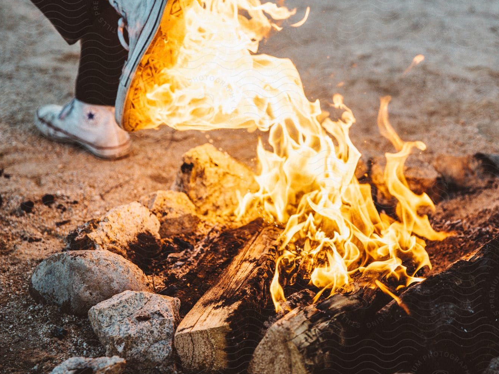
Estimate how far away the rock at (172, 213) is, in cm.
194.0
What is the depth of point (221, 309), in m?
1.705
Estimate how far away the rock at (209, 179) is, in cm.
200.1
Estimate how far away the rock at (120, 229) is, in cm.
186.3
